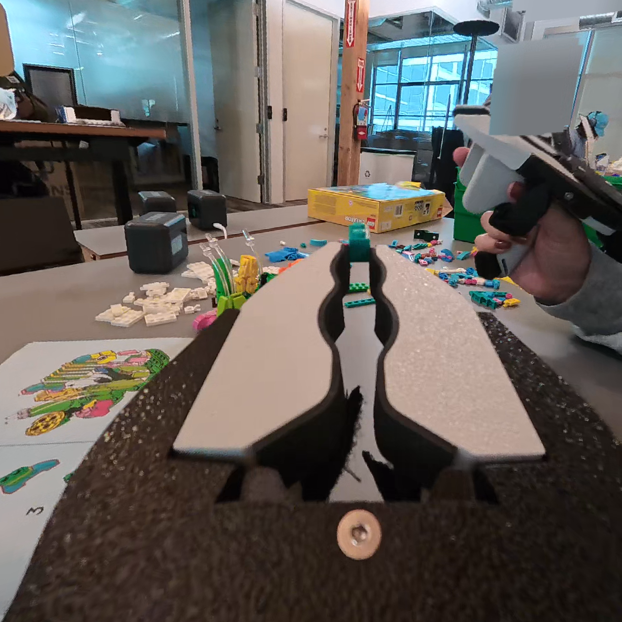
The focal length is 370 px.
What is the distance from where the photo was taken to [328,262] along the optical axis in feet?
0.37

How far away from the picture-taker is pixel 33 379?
27.7 cm

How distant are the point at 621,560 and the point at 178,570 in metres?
0.06

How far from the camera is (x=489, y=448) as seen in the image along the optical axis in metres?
0.06

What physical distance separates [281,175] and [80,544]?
204.00 inches

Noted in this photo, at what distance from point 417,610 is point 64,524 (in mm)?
50

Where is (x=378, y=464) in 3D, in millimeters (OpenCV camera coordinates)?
(39, 80, 204)

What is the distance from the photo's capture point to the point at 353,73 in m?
3.43

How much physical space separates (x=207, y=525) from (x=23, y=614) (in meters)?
0.02

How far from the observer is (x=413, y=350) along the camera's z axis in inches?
3.23

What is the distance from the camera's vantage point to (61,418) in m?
0.24

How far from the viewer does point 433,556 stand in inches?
1.93

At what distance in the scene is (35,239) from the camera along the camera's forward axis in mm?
546

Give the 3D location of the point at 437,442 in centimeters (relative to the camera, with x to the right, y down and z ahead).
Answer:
(2.3, 2.3, 6.5)

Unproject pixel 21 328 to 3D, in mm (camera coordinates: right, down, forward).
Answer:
(-230, 10, 340)

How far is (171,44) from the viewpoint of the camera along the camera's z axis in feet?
11.79

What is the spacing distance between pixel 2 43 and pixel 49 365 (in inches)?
62.40
